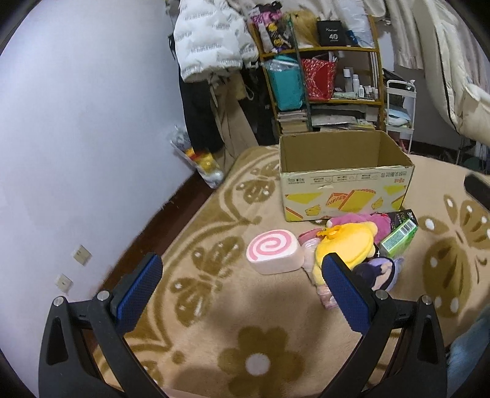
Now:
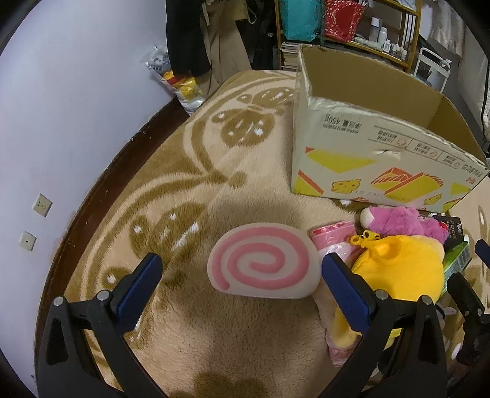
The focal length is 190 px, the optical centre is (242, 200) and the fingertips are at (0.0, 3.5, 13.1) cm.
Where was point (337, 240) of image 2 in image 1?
[311, 237]
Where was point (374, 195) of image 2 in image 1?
[333, 212]
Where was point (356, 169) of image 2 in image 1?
[314, 199]
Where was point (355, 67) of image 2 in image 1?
[314, 140]
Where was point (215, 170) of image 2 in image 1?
[243, 218]
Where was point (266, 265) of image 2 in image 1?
[273, 244]
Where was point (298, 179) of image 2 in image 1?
[287, 212]
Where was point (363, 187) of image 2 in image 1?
[323, 208]
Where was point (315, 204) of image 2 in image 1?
[301, 225]
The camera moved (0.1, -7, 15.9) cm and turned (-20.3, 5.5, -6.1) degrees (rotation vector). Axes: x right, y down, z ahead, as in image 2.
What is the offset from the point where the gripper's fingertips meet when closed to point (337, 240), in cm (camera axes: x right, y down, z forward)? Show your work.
Match in image 1: (311, 237)
Lens distortion: noticeable, but triangulation still works here
With the camera's turn undone = (311, 237) rotated by (20.3, -5.5, 6.1) degrees = (290, 175)
Shift in y = 175 − 240 = -65 px
Pixels from centre = 175 − 200 = -25 px
Depth = (focal length × move down − pixels from centre × move ahead) / shift = (190 × (-7) − (-25) × 15.9) / (-65) = (-1330 − (-397.5)) / (-65) = -932.5 / (-65) = 14.3 cm
Right of the camera ≈ 8.0 cm
Down from the camera ≈ 3.4 cm
Offset = (right, down, depth) − fingertips = (8.0, 3.4, 14.3) − (0.0, 3.5, 13.1) = (8.0, -0.1, 1.2) cm
Between the fingers? no
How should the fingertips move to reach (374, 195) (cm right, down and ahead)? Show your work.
Match in image 1: (333, 212)
Lens distortion: too large to triangulate
Depth ≈ 15.9 cm
Right of the camera ≈ 13.5 cm
Down from the camera ≈ -0.5 cm
Offset = (right, down, depth) − fingertips = (13.5, -0.5, 15.9) − (0.0, 3.5, 13.1) = (13.5, -4.0, 2.8) cm
Between the fingers? no
